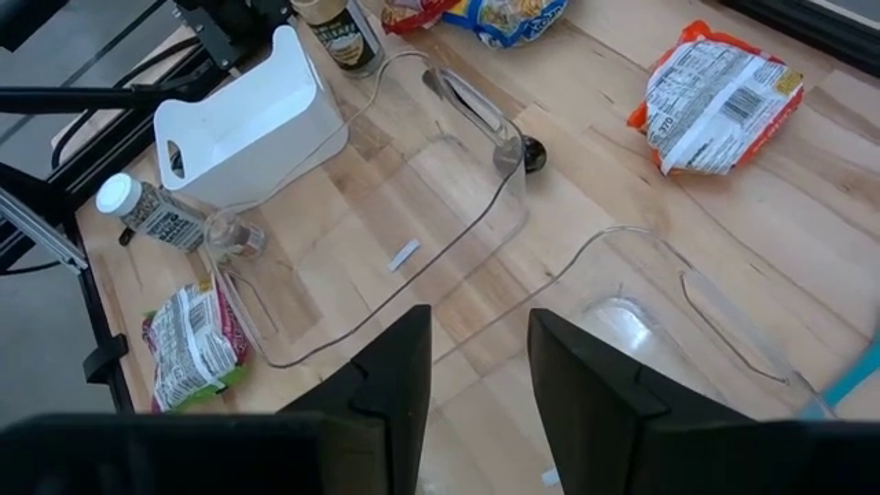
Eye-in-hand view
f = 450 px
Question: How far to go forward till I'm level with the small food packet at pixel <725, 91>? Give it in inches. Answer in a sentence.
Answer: The small food packet at pixel <725, 91> is 11.1 inches ahead.

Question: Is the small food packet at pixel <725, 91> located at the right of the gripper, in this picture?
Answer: Yes.

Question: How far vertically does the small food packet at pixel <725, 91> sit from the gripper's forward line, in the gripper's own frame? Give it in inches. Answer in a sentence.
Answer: Jog 2.0 inches up.

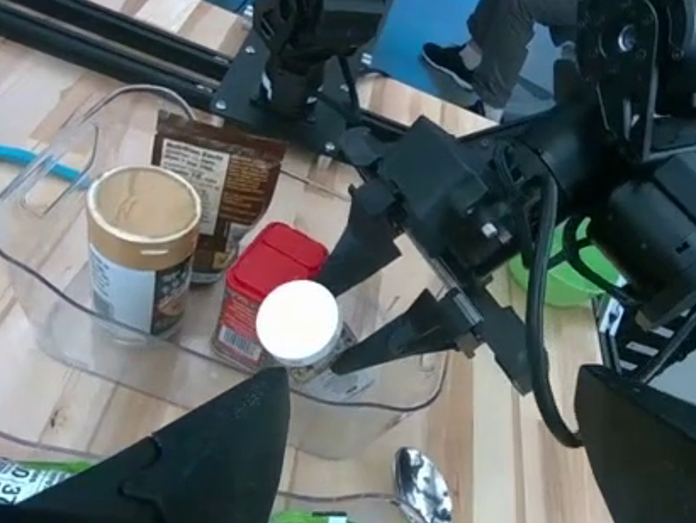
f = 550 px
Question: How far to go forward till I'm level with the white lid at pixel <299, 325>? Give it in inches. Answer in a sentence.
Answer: The white lid at pixel <299, 325> is 6.3 inches ahead.

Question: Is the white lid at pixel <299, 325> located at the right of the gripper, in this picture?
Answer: No.

